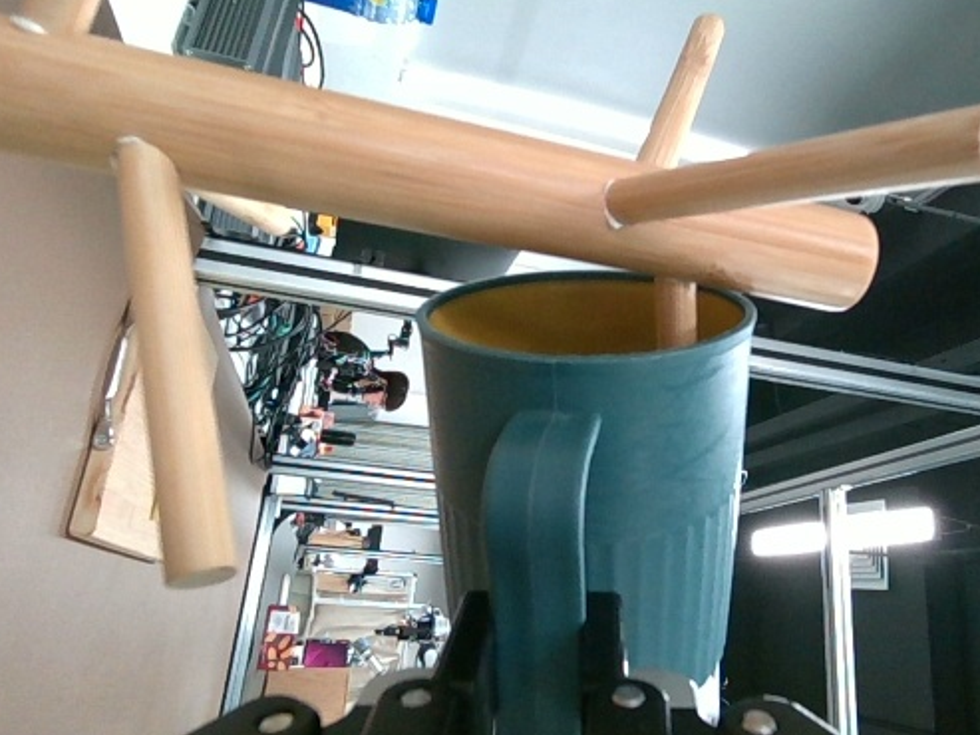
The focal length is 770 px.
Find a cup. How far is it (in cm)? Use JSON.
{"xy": [589, 443], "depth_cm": 13.5}
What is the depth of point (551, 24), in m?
2.67
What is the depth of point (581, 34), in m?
2.72
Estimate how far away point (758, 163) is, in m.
0.13
